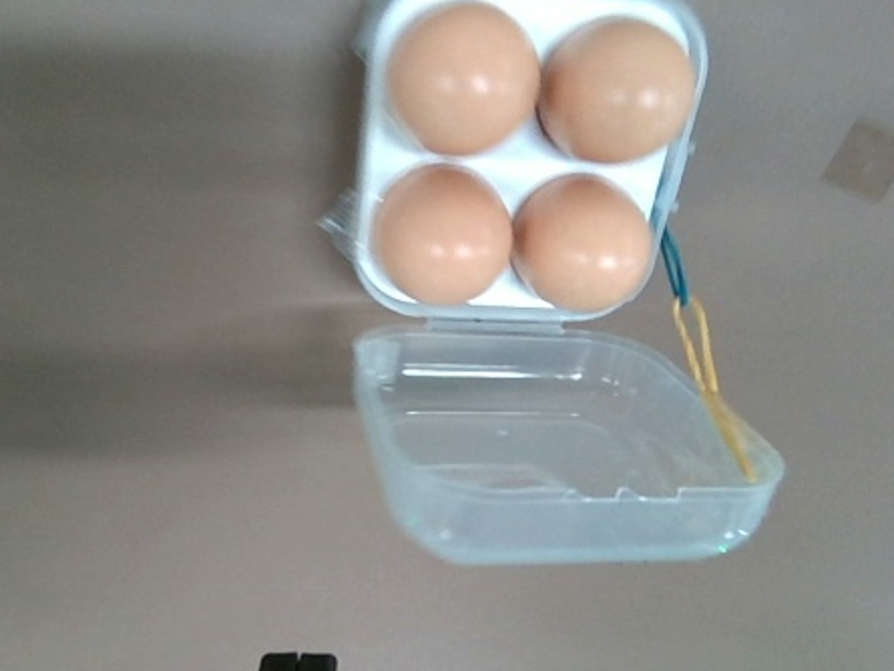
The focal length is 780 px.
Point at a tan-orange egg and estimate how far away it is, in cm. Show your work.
Pixel: (465, 75)
Endpoints: (463, 1), (463, 155)
Size in the image = 155 - 1 = 154 px
Actual size ≈ 4.1 cm
Depth = focal length · actual size / size in the image = 780 · 4.1 / 154 = 20.8 cm
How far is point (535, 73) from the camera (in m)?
0.22
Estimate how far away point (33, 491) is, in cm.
31.8
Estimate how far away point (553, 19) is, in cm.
22.2
